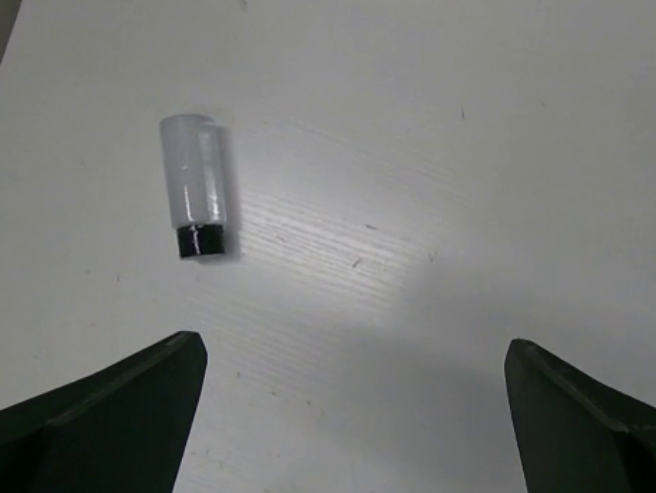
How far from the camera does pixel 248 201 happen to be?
0.391 metres

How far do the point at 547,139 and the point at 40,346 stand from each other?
37.6cm

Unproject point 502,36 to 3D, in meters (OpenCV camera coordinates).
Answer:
(0.115, -0.139, 0.372)

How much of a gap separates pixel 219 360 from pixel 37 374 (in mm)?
132

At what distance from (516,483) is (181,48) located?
372 mm

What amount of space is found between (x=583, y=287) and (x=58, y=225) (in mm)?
362

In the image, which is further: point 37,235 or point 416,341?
point 37,235

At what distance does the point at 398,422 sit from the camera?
36.5cm

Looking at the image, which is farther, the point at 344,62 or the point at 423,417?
the point at 344,62

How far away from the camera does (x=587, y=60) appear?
0.363 metres

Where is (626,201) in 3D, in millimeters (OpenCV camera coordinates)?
(194, -30, 352)

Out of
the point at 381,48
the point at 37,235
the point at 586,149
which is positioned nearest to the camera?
the point at 586,149

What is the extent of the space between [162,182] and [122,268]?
0.216 feet

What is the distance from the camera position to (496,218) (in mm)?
364

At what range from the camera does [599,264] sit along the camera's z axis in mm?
352

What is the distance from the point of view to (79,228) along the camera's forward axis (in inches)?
16.06

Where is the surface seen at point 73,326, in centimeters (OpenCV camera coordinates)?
(-17.7, 5.6, 40.4)

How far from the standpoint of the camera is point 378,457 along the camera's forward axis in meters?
0.365

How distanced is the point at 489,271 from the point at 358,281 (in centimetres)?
8.6

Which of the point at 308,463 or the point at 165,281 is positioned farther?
the point at 165,281

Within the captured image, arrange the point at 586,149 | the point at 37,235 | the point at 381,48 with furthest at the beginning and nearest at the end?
the point at 37,235, the point at 381,48, the point at 586,149

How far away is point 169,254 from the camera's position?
0.396 meters

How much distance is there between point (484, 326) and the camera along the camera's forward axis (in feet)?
1.183
